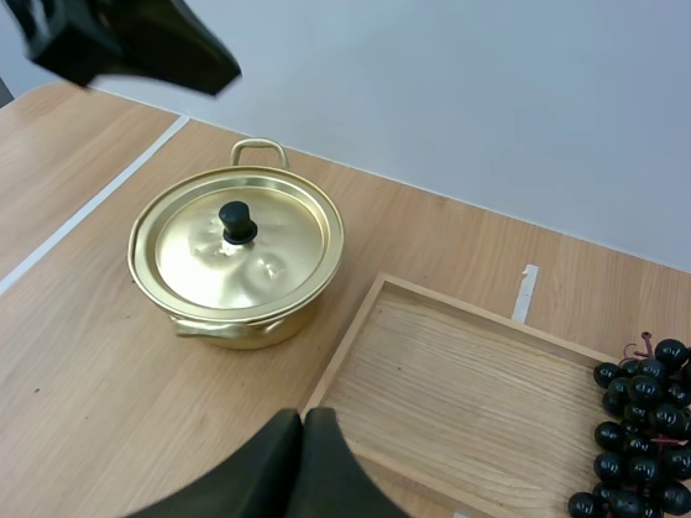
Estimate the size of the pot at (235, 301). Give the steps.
True size ≈ 16.6 cm
Edges: (183, 182), (304, 326)
Size in the image = √((304 − 183)² + (326 − 182)²) = 188 px
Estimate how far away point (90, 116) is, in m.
0.60
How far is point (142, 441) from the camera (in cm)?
36.0
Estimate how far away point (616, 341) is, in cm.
42.7
